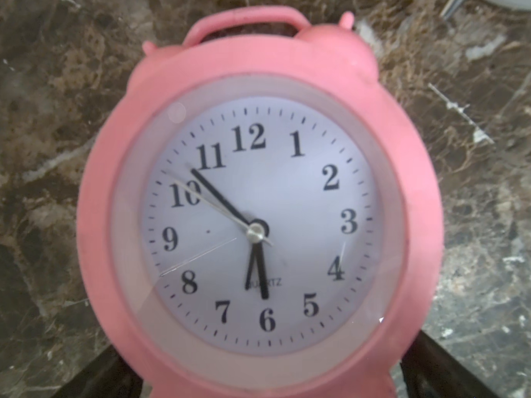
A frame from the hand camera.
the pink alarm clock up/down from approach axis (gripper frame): Up 4 cm.
